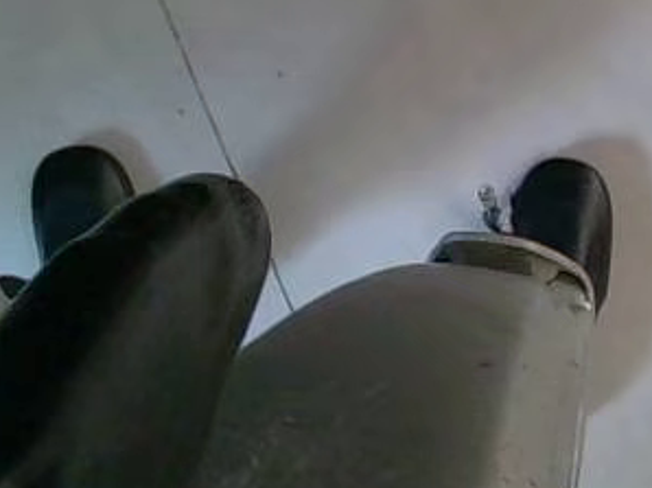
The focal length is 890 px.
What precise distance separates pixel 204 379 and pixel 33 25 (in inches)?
24.05

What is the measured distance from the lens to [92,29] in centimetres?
63.9

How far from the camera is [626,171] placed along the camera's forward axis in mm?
601

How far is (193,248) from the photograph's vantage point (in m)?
0.09

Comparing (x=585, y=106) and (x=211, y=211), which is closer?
(x=211, y=211)

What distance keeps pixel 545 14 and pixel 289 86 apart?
0.19 meters

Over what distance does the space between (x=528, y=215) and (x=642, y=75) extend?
0.13 meters

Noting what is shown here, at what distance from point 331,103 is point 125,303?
55.7cm

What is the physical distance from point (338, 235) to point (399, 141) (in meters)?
0.08

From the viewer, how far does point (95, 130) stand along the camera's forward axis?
0.65 metres

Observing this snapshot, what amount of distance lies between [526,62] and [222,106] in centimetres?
21.7

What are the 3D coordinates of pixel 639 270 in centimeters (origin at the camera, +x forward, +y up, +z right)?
(60.8, -2.0, 22.2)

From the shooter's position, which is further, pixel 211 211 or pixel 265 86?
pixel 265 86

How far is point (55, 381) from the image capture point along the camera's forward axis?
69 millimetres

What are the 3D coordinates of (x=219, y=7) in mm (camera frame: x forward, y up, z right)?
(626, 167, -74)

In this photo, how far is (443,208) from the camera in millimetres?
622

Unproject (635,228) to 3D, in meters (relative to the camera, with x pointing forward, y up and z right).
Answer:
(0.605, 0.009, 0.219)

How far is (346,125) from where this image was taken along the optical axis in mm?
624

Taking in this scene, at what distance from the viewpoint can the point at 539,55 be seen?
0.60 metres

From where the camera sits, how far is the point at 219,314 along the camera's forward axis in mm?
93
